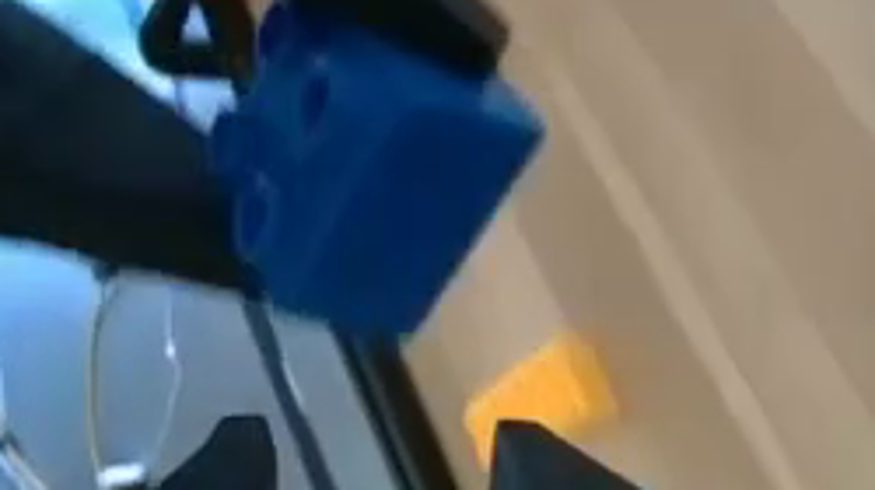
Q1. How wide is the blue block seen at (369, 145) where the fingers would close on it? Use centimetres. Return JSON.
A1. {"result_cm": 3.4}

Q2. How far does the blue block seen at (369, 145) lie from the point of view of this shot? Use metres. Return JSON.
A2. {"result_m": 0.124}

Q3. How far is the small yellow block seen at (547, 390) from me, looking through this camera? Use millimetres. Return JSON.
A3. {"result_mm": 450}

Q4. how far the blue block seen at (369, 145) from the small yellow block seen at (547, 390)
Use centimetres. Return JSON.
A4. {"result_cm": 34.5}

